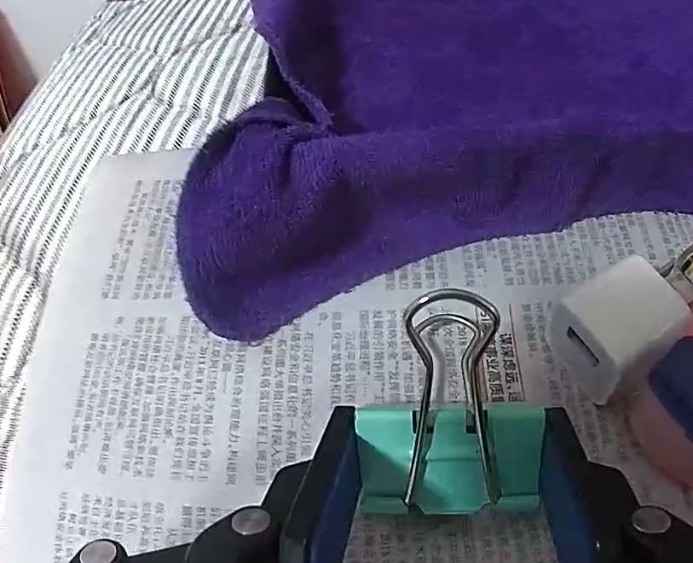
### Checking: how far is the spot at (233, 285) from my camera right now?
5.6 in

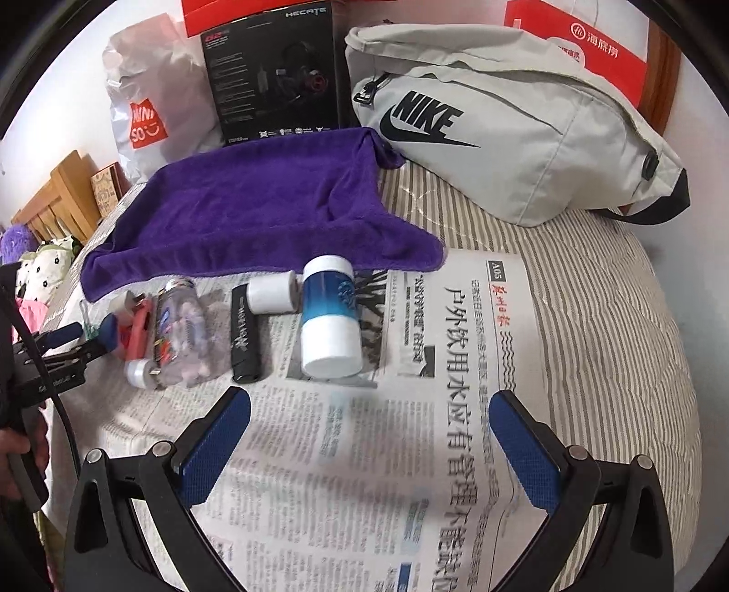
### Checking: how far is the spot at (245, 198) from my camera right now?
11.1 in

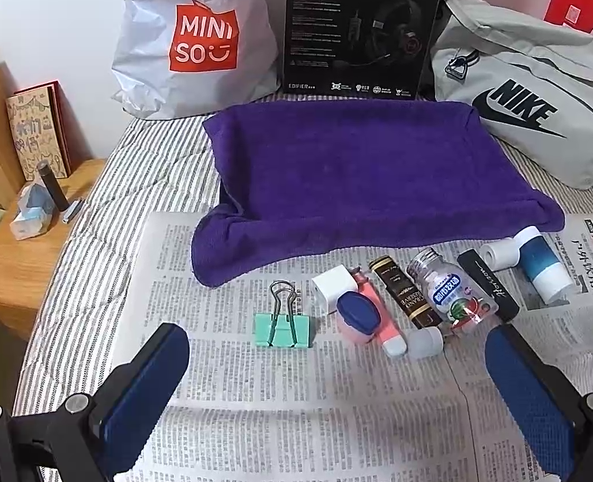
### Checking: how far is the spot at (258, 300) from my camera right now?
11.6 in

